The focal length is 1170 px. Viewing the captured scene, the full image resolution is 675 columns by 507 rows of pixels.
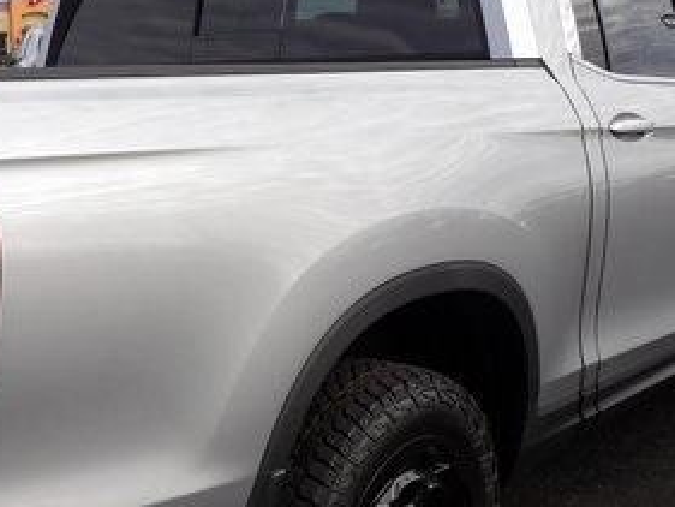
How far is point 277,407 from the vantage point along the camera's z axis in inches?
79.1

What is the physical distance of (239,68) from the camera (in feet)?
6.77

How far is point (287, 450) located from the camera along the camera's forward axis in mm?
2051

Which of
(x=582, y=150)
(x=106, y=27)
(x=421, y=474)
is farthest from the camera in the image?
(x=106, y=27)

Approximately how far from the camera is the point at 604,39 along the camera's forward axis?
3.25 meters

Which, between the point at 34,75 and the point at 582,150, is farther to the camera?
the point at 582,150

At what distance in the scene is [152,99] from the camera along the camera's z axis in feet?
6.12

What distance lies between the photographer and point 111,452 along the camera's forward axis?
69.9 inches

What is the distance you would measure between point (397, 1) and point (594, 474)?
1881 millimetres

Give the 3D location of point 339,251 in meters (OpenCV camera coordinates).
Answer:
(0.00, 0.00, 2.12)

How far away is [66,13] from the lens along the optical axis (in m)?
3.91

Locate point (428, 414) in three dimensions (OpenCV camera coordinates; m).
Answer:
(0.18, 0.32, 2.37)

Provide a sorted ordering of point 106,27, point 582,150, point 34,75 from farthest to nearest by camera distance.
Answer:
point 106,27, point 582,150, point 34,75

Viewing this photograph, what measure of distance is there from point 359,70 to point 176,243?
680 millimetres

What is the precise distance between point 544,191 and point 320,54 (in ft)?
2.55

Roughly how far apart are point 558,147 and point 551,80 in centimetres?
18

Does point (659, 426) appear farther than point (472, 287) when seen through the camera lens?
Yes

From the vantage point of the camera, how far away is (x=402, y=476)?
2390 millimetres

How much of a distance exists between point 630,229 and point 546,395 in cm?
53

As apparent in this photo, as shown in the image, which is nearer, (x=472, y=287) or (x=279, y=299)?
(x=279, y=299)

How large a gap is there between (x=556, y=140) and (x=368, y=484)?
987mm

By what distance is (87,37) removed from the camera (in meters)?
3.78

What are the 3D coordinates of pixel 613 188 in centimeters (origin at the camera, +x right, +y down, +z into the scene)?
(67, -16, 303)
